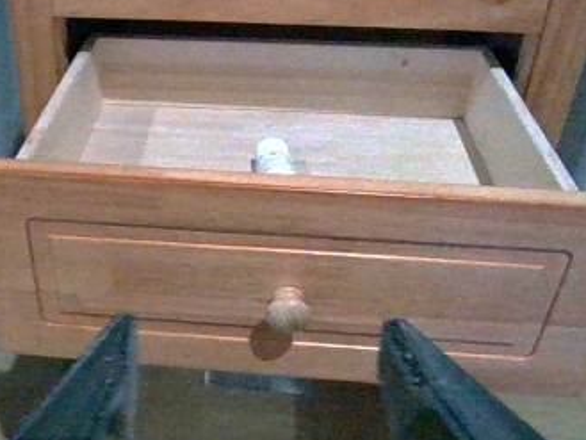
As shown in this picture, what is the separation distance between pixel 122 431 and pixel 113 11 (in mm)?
482

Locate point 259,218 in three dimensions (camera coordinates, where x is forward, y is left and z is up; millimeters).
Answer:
(355, 17, 1)

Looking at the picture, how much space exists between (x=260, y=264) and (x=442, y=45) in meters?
0.312

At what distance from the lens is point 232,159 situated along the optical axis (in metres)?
0.530

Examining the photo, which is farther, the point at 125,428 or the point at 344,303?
the point at 344,303

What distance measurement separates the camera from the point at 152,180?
13.53 inches

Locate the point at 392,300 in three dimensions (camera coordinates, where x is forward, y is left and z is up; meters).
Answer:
(0.385, -0.051, -0.042)

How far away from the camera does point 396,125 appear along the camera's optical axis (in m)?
0.598

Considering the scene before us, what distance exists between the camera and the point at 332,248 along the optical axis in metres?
0.366

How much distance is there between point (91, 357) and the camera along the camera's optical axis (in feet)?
0.282

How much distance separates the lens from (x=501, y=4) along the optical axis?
20.77 inches

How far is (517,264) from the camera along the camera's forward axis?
1.229 ft

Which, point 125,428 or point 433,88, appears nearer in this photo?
point 125,428

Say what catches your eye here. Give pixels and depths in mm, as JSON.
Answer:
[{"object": "drawer knob", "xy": [284, 310], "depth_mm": 375}]

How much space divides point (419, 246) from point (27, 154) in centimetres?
22.5

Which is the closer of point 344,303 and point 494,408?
point 494,408

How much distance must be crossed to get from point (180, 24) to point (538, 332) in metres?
0.366

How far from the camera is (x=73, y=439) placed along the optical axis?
0.072 meters
